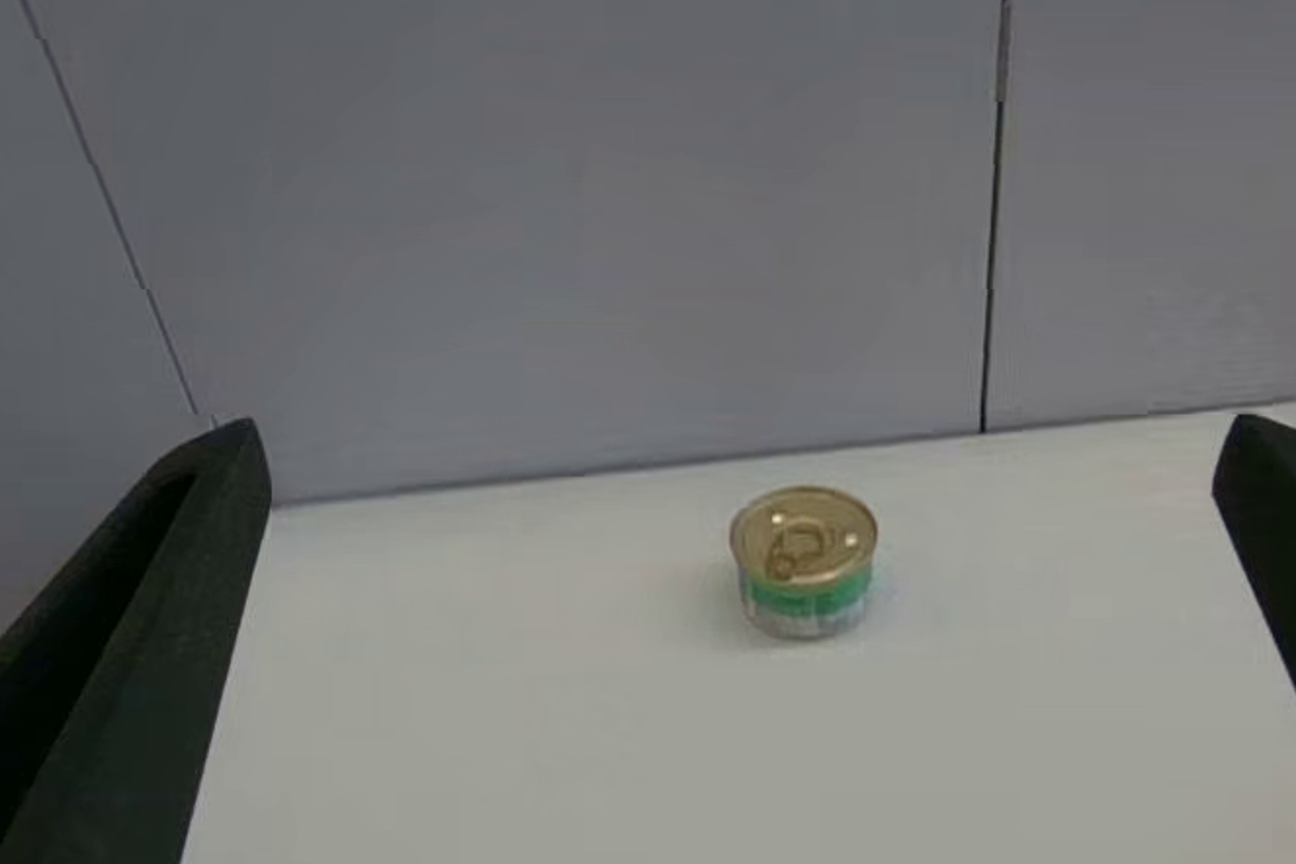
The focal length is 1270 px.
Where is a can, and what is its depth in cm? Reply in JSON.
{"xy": [808, 534], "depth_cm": 56.3}
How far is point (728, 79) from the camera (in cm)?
54.4
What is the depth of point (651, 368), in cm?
63.8
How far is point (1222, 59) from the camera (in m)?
0.542
